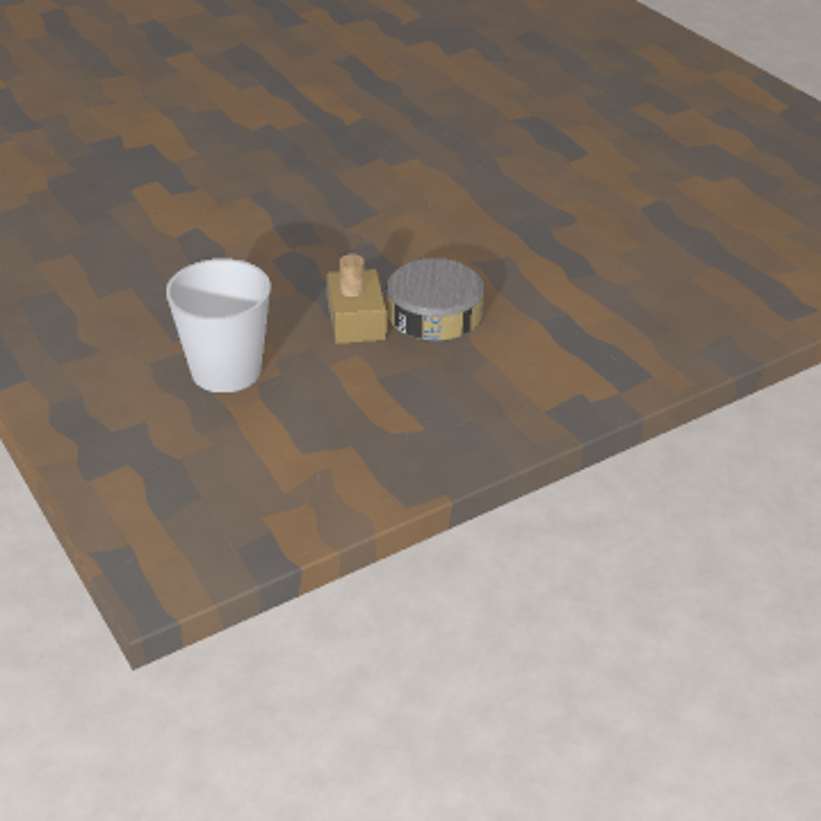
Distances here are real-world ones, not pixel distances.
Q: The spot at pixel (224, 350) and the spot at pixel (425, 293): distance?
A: 19.3cm.
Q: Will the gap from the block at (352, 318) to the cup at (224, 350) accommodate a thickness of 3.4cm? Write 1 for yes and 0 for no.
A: 1
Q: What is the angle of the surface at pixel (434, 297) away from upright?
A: 89°.
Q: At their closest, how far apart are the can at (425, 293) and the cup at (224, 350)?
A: 11.8cm.
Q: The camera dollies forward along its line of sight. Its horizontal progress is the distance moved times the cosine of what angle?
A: 41°.
